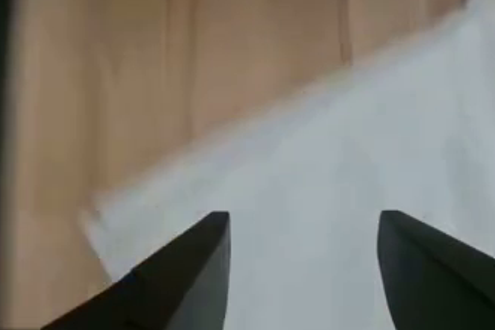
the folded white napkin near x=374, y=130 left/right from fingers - 4.3 centimetres to the right
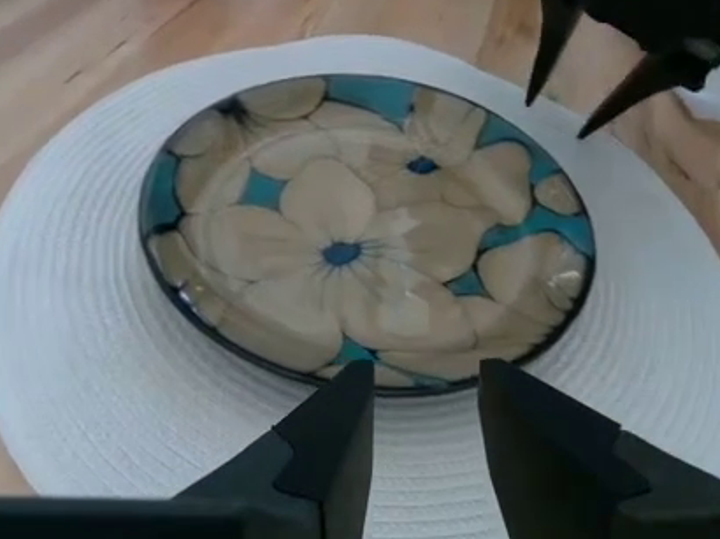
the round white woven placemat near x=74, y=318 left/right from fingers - 13.8 centimetres to the left
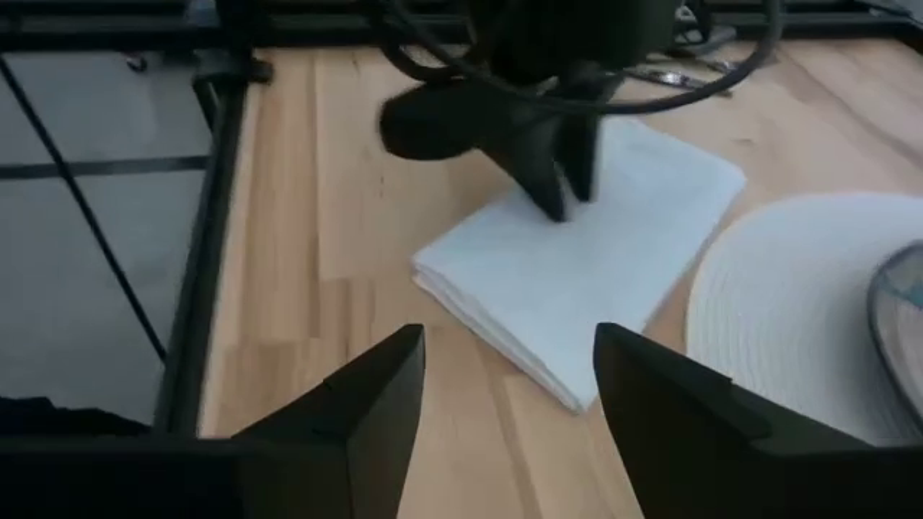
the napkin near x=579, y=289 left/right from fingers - 5.5 centimetres to the right
